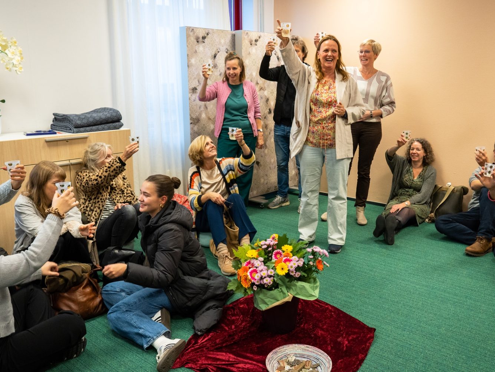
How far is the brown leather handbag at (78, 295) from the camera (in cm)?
265.6
